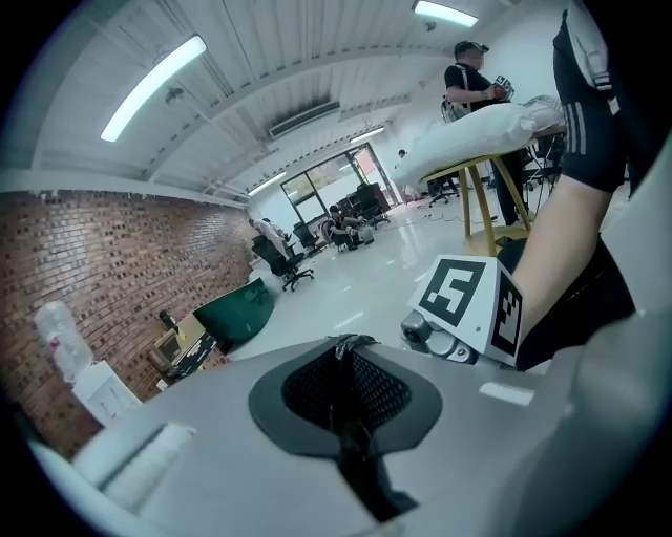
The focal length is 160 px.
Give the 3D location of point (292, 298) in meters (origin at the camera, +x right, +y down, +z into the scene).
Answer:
(-0.719, 0.547, 2.371)

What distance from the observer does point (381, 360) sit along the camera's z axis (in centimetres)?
7.7

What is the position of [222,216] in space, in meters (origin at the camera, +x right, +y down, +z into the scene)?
(-2.873, -1.151, 3.310)

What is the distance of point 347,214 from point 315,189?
163.8 cm

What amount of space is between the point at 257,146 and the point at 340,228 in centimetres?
258.0

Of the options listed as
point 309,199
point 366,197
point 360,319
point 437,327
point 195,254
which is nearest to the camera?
point 437,327

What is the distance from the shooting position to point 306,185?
5.103m

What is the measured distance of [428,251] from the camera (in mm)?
1577

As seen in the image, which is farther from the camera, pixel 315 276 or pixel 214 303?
pixel 315 276

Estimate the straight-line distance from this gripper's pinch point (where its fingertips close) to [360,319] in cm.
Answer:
115.1

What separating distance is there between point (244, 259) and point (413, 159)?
3.871 metres

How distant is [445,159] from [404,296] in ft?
3.169

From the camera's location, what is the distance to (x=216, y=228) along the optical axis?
2.912 metres

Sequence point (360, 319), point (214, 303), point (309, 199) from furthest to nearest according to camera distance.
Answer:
point (309, 199)
point (214, 303)
point (360, 319)

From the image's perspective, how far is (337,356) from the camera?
0.307 ft

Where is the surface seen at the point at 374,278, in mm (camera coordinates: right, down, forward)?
(380, 164, 1668)

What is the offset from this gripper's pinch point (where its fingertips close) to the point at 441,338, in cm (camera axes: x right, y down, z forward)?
(7.7, 0.9, 0.1)

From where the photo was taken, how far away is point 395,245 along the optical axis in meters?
2.214

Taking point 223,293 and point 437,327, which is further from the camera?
point 223,293

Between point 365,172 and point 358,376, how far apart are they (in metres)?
6.103

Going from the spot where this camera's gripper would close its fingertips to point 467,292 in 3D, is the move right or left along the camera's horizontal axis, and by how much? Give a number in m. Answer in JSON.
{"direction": "right", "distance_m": 0.087}

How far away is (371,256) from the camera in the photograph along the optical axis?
2338mm

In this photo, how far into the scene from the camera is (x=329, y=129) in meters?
3.335

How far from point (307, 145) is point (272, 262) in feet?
11.079

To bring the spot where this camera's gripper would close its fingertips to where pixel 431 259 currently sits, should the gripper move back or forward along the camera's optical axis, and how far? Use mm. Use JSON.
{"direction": "forward", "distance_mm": 1297}

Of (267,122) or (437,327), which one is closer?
(437,327)

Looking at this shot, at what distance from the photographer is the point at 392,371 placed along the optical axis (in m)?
0.066
